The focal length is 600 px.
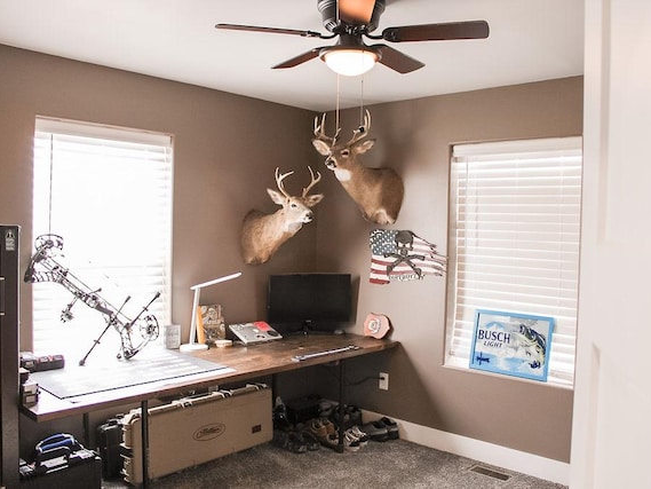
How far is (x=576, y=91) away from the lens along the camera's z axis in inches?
142

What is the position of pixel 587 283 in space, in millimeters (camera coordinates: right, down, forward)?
(423, 63, 963)

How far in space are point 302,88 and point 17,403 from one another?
8.59 ft

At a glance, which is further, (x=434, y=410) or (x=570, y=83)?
(x=434, y=410)

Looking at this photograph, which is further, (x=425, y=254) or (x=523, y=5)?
(x=425, y=254)

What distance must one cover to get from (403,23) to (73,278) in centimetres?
229

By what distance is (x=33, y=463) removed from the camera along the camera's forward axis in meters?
2.77

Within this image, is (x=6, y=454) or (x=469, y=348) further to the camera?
(x=469, y=348)

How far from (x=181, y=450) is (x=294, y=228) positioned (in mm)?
1611

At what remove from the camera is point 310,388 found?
16.3ft

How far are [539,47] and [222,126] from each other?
220 cm

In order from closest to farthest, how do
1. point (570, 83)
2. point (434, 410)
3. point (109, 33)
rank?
point (109, 33)
point (570, 83)
point (434, 410)

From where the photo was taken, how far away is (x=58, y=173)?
346 cm

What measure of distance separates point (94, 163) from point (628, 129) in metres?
3.41

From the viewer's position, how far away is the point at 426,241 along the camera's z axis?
429cm

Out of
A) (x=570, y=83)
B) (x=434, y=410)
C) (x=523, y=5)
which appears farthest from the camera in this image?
(x=434, y=410)

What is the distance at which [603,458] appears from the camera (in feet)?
2.79

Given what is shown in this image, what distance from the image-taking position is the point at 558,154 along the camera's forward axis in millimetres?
3756

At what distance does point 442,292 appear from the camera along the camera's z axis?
13.8 feet

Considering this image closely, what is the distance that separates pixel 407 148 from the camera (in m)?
4.39

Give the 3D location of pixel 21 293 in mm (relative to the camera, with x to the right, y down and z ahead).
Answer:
(-1686, 273, 3315)

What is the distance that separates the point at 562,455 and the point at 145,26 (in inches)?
134

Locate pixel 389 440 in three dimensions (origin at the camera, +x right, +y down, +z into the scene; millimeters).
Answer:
(468, 1428, 4362)
